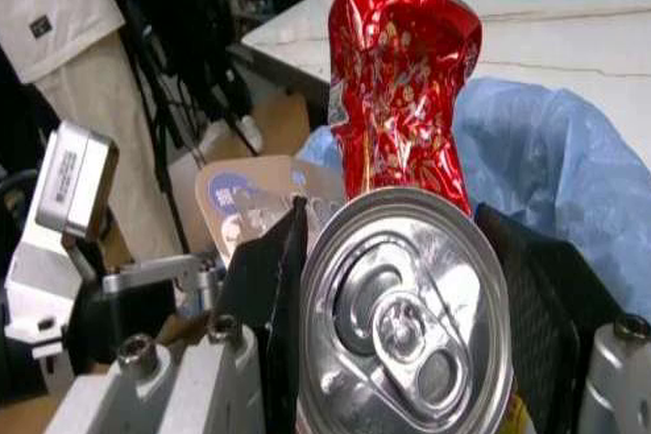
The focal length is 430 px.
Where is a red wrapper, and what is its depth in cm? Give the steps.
Position in the image: (402, 36)
Edge pixels: (331, 87), (455, 95)
Span in pixels = √((455 - 331)² + (95 - 87)²) = 124 px
Physical span ≈ 4.6 cm
Distance from the camera = focal length · physical span / span in pixels = 430 · 4.6 / 124 = 16.0 cm
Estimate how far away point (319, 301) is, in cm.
12.4
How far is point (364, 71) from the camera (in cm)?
14.8
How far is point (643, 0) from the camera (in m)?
0.343
